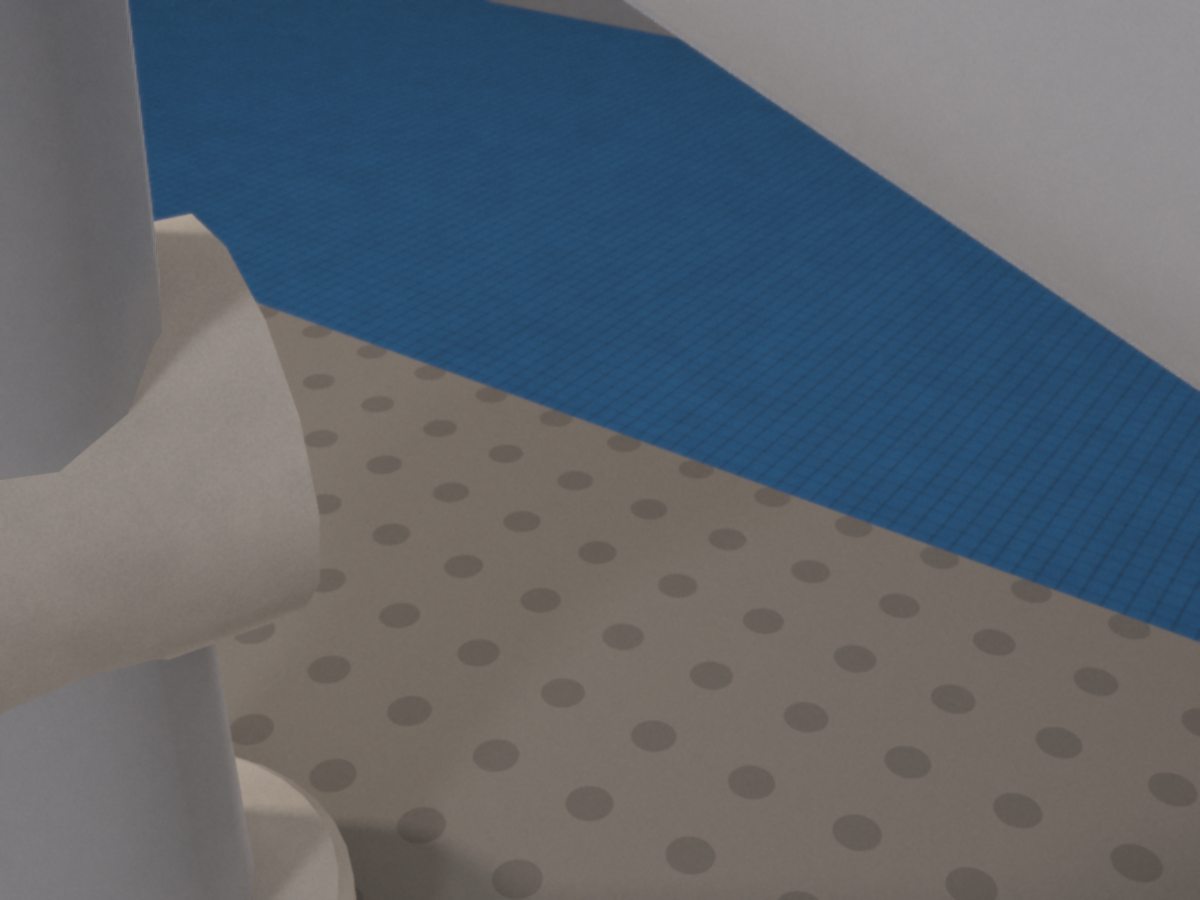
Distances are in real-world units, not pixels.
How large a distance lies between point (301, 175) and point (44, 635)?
2.68 meters

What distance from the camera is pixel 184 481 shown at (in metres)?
0.30

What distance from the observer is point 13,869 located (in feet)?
1.14

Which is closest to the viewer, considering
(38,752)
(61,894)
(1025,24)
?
(1025,24)

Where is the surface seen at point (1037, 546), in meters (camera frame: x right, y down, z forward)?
(0.548, 0.121, 1.815)

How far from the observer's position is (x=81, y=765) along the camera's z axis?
1.095 ft

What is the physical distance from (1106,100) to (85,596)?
0.771ft

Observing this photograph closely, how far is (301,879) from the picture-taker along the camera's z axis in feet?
1.37

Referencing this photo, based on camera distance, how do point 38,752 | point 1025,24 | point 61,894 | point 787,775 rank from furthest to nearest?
point 787,775, point 61,894, point 38,752, point 1025,24

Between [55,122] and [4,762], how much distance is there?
0.15 metres

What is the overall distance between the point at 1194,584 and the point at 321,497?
1394 millimetres

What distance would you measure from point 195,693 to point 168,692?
1.3cm

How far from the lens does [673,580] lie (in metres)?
0.60

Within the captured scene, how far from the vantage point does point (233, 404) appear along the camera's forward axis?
309 millimetres

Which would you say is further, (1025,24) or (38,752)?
(38,752)

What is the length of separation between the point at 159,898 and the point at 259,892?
0.05 metres

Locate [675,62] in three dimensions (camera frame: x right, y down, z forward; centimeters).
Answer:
(18.4, -94.2, 352.3)

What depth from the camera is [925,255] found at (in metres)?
2.56

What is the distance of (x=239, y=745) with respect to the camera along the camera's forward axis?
513 millimetres

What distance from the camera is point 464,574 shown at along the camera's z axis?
60.0cm

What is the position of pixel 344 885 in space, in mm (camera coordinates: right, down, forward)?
(-74, 125, 418)

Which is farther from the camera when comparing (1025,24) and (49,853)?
(49,853)
